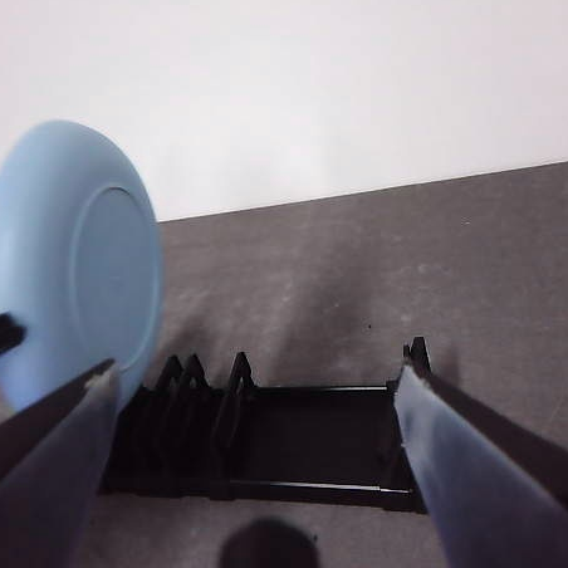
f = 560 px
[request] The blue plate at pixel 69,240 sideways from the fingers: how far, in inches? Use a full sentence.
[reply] The left-right offset of the blue plate at pixel 69,240 with respect to the end effector is 4.8 inches left.
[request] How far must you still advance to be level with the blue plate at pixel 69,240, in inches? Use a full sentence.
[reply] Looking down the gripper's axis, the fingertips are behind the blue plate at pixel 69,240 by 9.2 inches.
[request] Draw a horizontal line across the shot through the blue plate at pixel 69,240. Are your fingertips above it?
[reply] No.
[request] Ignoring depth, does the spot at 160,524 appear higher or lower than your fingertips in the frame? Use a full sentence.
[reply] In the frame, the spot at 160,524 appears lower than the fingertips.
